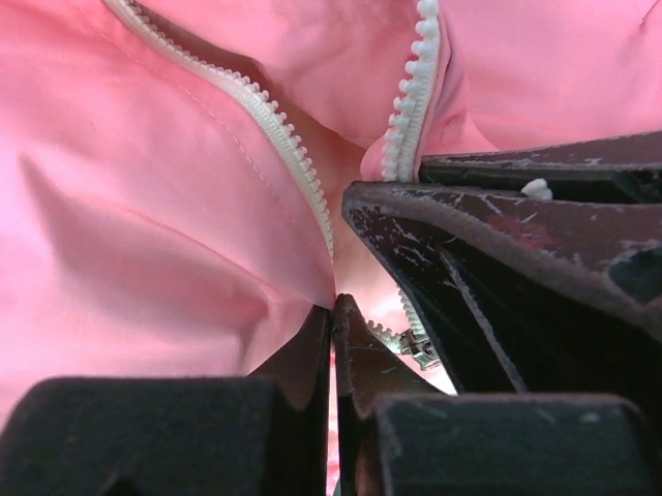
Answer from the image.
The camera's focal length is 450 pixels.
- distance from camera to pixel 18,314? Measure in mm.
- 122 millimetres
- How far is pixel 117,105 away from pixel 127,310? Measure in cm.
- 5.6 centimetres
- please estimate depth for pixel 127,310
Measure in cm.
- 12.7 centimetres
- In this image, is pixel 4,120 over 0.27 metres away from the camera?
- no
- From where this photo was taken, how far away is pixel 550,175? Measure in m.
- 0.071 metres
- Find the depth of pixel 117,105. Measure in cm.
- 11.4 centimetres
